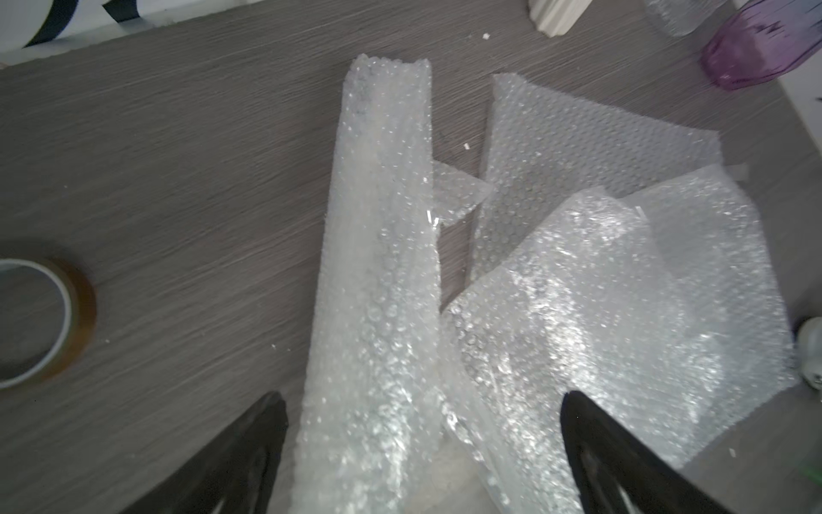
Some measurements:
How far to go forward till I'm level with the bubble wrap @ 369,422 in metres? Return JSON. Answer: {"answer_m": 0.039}
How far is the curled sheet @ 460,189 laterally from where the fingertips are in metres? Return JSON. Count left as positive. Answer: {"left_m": -0.034}
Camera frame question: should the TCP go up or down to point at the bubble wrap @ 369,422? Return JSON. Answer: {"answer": "down"}
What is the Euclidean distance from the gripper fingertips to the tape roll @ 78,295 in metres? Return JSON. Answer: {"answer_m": 0.273}
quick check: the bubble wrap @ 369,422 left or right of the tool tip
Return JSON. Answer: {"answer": "left"}
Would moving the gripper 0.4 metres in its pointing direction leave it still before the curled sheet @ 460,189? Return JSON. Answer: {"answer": false}
